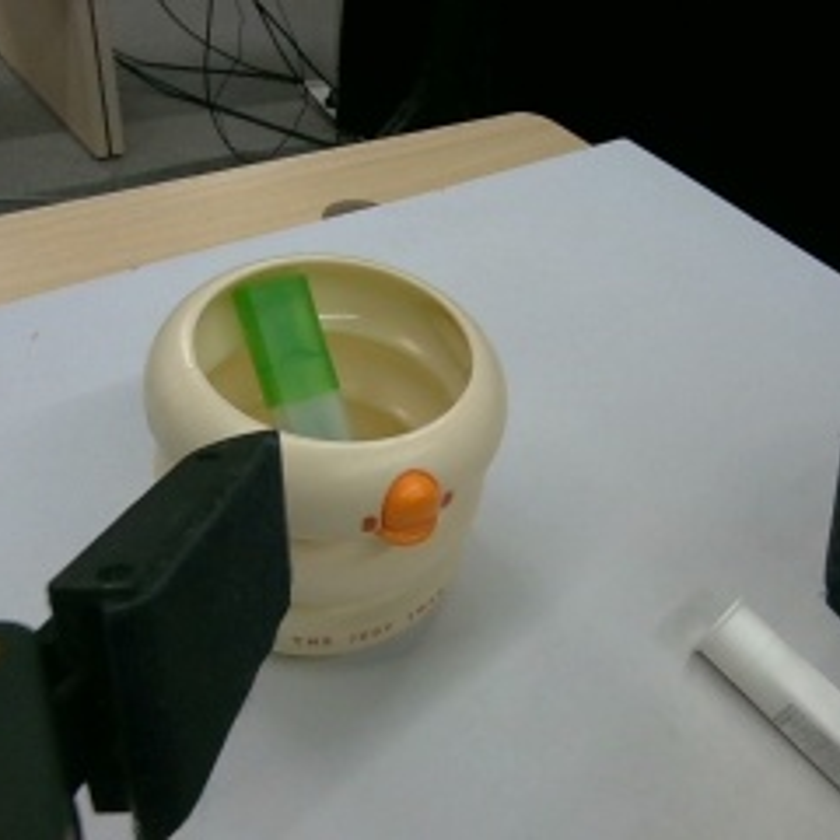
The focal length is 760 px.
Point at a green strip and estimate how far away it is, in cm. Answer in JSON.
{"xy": [288, 344], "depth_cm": 22.7}
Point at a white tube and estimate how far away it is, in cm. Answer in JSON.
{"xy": [817, 719], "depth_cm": 25.3}
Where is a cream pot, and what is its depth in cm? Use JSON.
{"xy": [327, 460], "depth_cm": 18.4}
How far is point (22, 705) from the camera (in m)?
0.055
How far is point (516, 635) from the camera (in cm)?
27.3
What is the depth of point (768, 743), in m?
0.265
